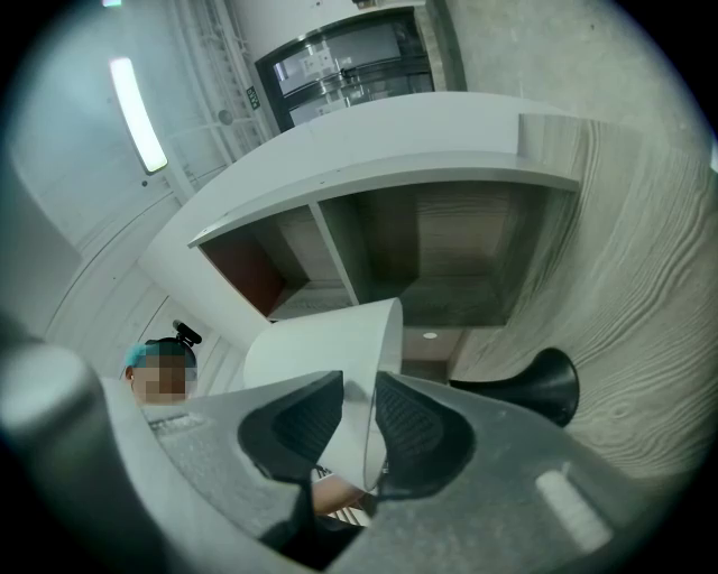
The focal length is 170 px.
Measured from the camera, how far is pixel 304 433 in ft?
0.22

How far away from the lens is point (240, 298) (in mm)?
656

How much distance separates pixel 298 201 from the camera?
0.525 ft

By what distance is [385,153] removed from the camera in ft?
0.69

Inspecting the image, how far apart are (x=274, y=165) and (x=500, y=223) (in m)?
0.42

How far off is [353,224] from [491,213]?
0.24 meters

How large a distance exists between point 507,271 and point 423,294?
0.17 meters

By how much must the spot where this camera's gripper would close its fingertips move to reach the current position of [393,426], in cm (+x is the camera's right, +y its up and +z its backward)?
(2.8, -3.7, 1.9)

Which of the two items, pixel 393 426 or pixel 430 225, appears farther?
pixel 430 225

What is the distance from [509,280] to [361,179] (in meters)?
0.30

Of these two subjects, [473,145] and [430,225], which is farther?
[430,225]

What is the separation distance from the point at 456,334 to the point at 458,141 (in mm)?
562

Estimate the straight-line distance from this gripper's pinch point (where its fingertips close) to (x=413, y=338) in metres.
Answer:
0.56

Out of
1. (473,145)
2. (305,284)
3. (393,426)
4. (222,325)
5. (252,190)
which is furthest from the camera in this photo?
(222,325)

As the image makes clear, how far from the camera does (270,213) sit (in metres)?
0.17

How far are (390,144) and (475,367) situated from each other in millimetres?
551

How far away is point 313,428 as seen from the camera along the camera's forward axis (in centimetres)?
7.3

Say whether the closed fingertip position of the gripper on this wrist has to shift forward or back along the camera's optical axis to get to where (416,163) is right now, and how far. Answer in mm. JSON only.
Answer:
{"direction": "forward", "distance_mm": 35}

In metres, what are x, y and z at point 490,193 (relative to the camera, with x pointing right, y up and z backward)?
(0.209, 0.147, -0.209)

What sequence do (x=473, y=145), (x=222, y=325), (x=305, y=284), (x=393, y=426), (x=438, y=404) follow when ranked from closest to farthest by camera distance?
1. (x=438, y=404)
2. (x=393, y=426)
3. (x=473, y=145)
4. (x=305, y=284)
5. (x=222, y=325)

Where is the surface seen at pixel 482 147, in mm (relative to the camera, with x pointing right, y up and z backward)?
(177, 199, -168)

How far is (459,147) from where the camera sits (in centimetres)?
17.9

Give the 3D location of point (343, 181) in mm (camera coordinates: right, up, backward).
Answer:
(-15, 100, -146)

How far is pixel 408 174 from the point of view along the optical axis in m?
0.12

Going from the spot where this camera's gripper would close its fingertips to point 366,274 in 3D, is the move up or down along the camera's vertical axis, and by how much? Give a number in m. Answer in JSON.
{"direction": "up", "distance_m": 0.075}

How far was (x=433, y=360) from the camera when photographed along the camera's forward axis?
2.473 ft

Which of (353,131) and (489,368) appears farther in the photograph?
(489,368)
